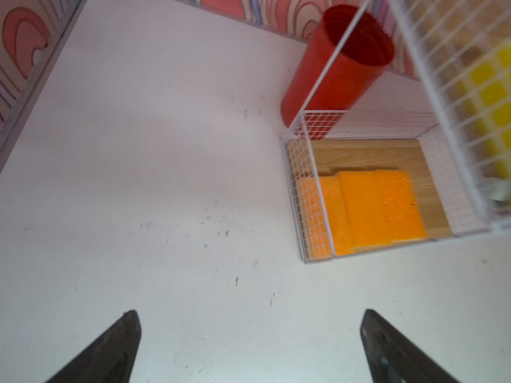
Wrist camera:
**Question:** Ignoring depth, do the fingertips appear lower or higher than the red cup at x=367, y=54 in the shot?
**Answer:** Lower.

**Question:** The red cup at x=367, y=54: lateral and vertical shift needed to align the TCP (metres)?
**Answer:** 0.168 to the right; 0.113 up

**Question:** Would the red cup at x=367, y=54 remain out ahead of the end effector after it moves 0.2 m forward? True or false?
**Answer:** True.

